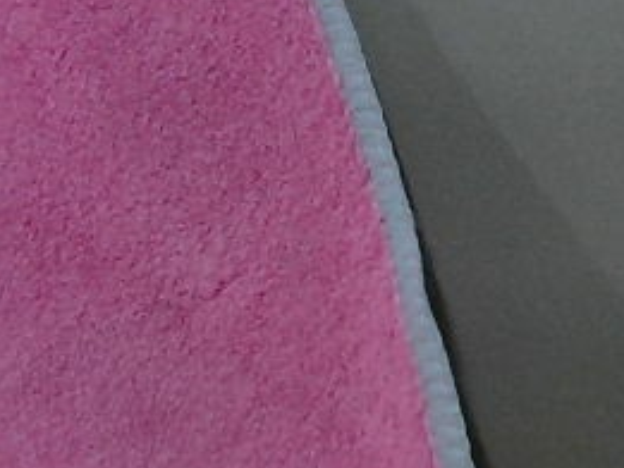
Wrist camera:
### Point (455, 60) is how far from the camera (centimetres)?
22.9 centimetres.

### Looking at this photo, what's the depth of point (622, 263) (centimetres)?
21.0 centimetres.

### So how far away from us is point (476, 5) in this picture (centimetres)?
22.9 centimetres.

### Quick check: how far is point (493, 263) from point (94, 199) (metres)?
0.091 metres.

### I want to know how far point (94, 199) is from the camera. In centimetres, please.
25.2 centimetres.

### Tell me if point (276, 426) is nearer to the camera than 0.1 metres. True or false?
False.

